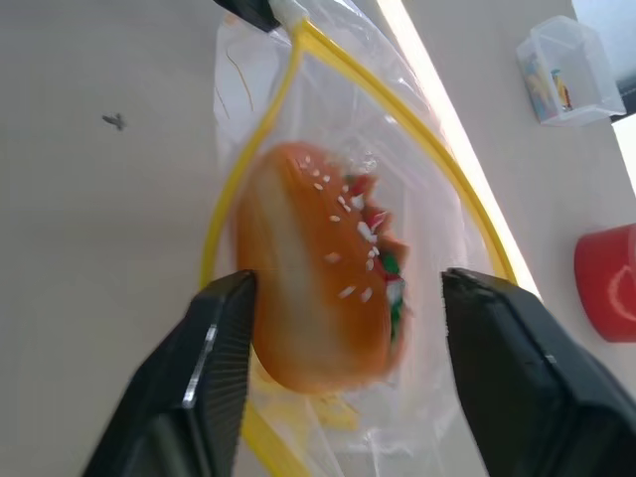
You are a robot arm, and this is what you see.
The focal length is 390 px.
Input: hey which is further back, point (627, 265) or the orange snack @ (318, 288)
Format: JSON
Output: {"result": "point (627, 265)"}
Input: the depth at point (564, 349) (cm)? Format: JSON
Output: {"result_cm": 6.2}
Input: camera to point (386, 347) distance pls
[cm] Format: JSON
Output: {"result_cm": 10.2}
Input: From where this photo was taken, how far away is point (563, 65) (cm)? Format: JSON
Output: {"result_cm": 44.8}
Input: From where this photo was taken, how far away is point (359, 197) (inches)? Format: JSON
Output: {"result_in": 4.6}
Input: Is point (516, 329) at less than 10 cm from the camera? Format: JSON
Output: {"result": true}
